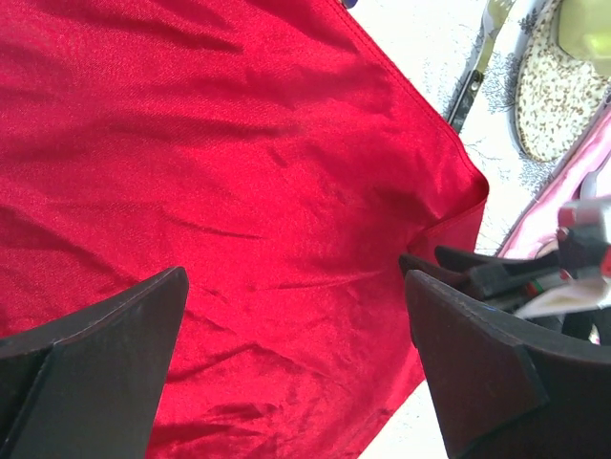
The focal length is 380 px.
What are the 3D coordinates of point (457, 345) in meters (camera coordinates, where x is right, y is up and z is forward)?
(0.043, -0.031, 0.101)

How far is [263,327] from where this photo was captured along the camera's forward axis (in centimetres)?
30.4

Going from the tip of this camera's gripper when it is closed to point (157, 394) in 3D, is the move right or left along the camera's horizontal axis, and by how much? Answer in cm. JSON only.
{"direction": "left", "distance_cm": 4.5}

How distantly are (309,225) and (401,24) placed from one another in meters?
0.17

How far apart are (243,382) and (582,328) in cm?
24.0

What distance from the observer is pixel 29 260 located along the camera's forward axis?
0.23 metres

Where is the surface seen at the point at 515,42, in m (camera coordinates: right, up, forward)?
(0.187, 0.164, 0.319)

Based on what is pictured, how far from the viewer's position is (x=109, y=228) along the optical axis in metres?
0.24

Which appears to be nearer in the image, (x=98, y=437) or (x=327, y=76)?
(x=98, y=437)

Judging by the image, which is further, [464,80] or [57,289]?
[464,80]

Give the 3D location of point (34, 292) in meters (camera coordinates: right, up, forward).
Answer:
(-0.169, -0.038, 0.237)

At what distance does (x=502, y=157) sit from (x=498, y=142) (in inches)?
0.59

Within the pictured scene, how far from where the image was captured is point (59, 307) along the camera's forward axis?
0.803 ft

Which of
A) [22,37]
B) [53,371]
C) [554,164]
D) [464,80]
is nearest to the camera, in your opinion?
[53,371]

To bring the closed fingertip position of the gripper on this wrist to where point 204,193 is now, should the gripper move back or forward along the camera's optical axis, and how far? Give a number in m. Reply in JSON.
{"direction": "forward", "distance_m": 0.110}

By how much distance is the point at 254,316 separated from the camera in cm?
29.8

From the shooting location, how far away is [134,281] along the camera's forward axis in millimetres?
258

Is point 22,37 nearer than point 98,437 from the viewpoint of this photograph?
No

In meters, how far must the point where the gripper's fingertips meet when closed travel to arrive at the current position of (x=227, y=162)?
0.14

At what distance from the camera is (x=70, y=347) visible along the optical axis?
0.248ft

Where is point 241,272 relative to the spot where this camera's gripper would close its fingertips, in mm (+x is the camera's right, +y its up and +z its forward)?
(-42, -12, 135)

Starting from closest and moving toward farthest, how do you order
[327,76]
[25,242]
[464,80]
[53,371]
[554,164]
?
[53,371], [25,242], [327,76], [464,80], [554,164]

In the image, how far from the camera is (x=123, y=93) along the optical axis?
0.23 metres

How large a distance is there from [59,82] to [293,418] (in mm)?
315

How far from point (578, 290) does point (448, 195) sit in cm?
17.2

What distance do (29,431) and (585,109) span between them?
1.537ft

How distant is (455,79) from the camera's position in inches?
12.11
